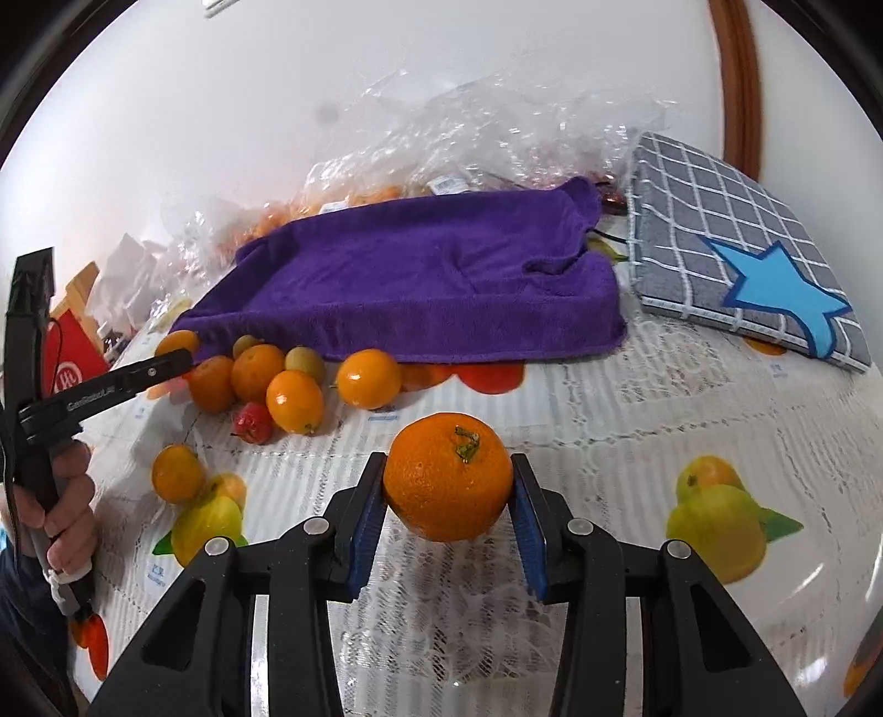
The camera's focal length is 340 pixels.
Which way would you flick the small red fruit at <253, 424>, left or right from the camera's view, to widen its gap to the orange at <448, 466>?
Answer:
left
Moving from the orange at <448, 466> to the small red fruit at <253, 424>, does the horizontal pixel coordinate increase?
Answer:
no
